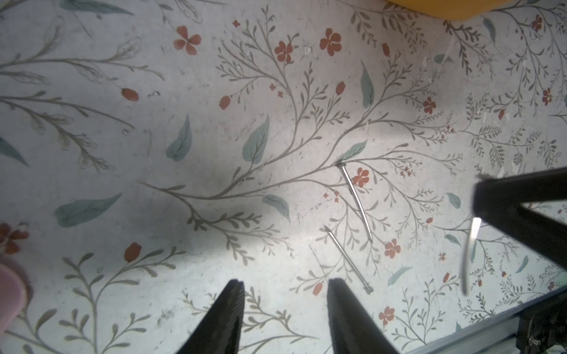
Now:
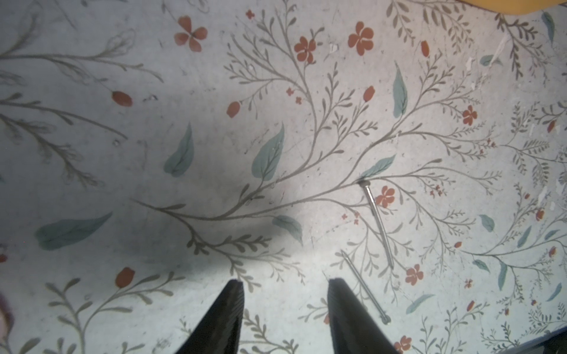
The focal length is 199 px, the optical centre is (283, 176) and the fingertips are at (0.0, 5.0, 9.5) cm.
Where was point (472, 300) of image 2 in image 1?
[447, 272]
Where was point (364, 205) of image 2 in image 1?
[342, 184]
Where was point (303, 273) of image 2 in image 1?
[292, 247]
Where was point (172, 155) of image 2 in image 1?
[173, 142]
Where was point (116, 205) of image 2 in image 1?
[125, 187]
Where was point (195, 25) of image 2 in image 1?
[191, 33]
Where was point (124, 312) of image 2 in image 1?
[132, 284]
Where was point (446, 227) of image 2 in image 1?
[417, 204]
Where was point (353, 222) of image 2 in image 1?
[334, 200]
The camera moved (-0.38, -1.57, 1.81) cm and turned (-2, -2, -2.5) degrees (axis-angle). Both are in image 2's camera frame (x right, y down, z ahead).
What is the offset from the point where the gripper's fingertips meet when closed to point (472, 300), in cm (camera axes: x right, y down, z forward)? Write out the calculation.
In image 1: (447, 272)
Lens distortion: small
With the camera's turn undone = (447, 272) rotated by (2, 2, 2.5) degrees = (452, 273)
Disparity in y = 273 − 300 = -27 px
Pixels from centre = 273 − 176 = 97 px
Depth = (focal length × move down − pixels from centre × move ahead) ÷ disparity = (199 × (-1.57) − 97 × 1.81) ÷ (-27) = (-312.43 − 175.57) ÷ (-27) = -488 ÷ (-27) = 18.1 cm
Right of the camera ≈ 17.3 cm
Down from the camera ≈ 10.6 cm
Offset = (right, down, depth) − fingertips = (17.3, 10.6, 18.1) − (0.0, 5.0, 9.5) = (17.3, 5.6, 8.6) cm
Between the fingers? no
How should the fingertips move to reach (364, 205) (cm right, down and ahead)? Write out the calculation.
In image 1: (342, 184)
Lens distortion: small
With the camera's turn undone = (342, 184) rotated by (2, 2, 2.5) degrees = (349, 180)
Disparity in y = 180 − 205 = -25 px
Pixels from centre = 180 − 176 = 4 px
Depth = (focal length × move down − pixels from centre × move ahead) ÷ disparity = (199 × (-1.57) − 4 × 1.81) ÷ (-25) = (-312.43 − 7.24) ÷ (-25) = -319.67 ÷ (-25) = 12.8 cm
Right of the camera ≈ 5.2 cm
Down from the camera ≈ 1.7 cm
Offset = (right, down, depth) − fingertips = (5.2, 1.7, 12.8) − (0.0, 5.0, 9.5) = (5.2, -3.3, 3.3) cm
Between the fingers? no
